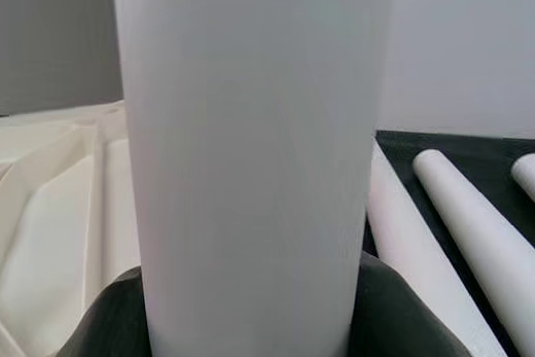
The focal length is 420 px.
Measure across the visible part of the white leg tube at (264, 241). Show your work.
Real size: about 3.3 cm
Edge pixels: (140, 241), (360, 241)
Size in pixels = 360 - 140 = 220 px
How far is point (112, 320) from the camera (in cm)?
6.6
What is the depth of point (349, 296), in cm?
6.3
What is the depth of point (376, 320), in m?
0.062
